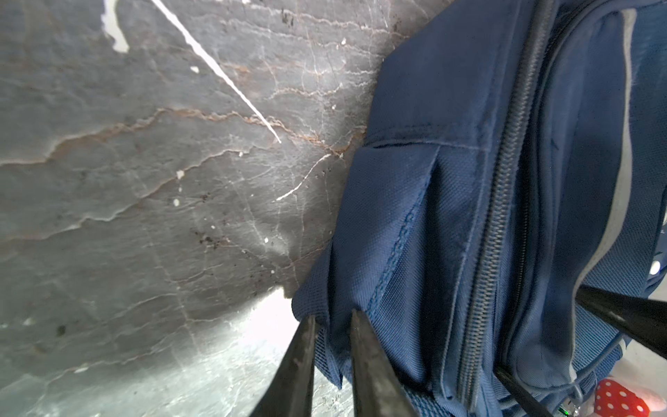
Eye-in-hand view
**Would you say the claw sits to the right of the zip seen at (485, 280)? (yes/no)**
no

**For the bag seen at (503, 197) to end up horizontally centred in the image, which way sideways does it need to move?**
left

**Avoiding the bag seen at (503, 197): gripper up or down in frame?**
down

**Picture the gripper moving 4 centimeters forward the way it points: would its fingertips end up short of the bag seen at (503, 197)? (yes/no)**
no

